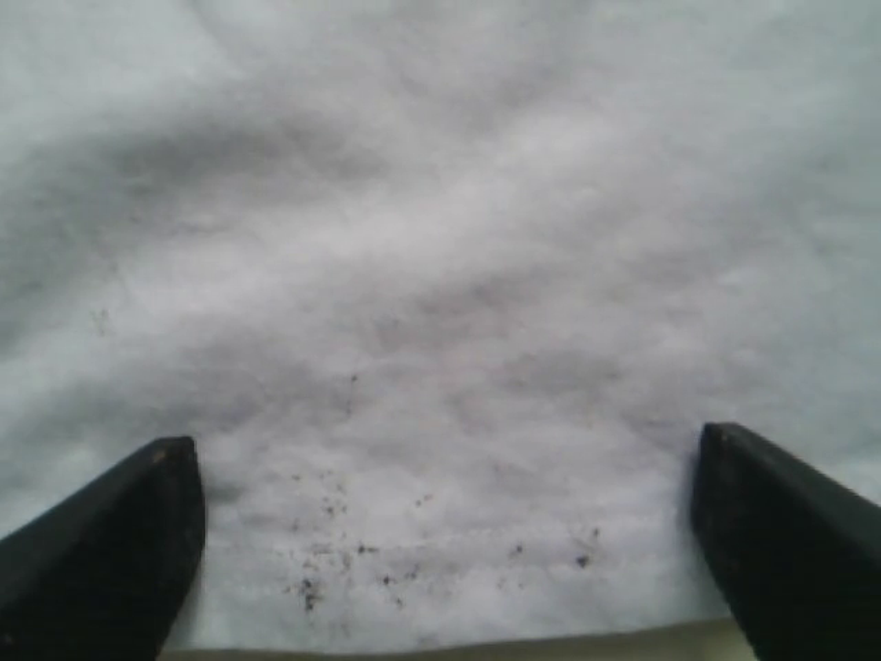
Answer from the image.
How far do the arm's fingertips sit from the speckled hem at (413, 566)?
The gap from the gripper tips to the speckled hem at (413, 566) is around 0.019 m.
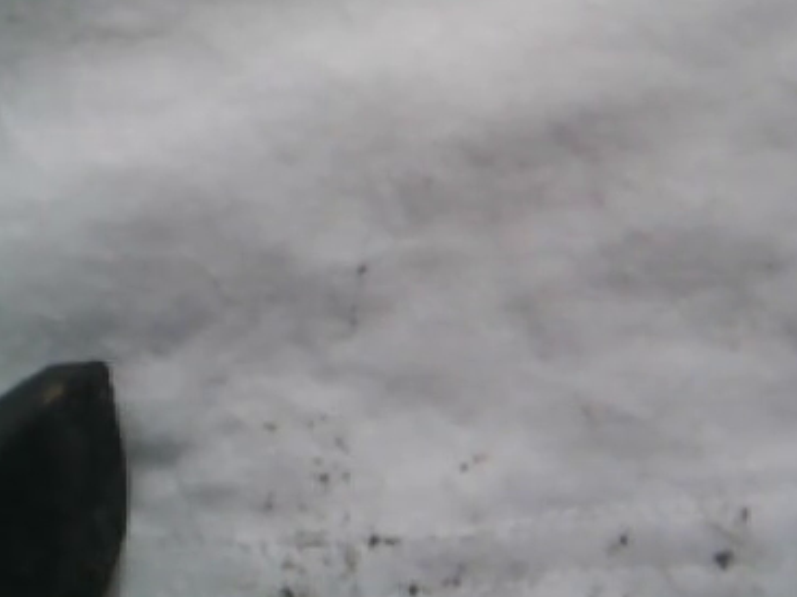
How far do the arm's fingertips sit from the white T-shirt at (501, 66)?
The gap from the gripper tips to the white T-shirt at (501, 66) is around 0.041 m.
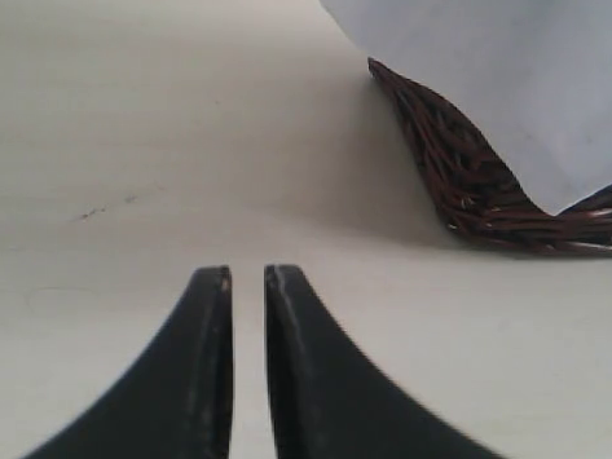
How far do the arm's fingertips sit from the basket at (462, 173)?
The gap from the gripper tips to the basket at (462, 173) is around 0.303 m.
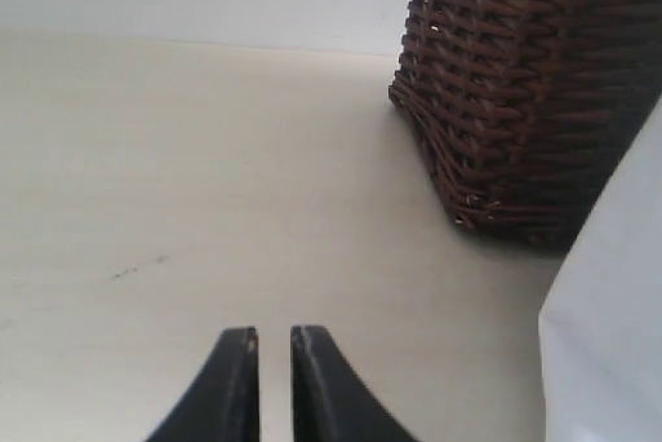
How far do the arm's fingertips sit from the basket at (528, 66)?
The gap from the gripper tips to the basket at (528, 66) is around 0.289 m.
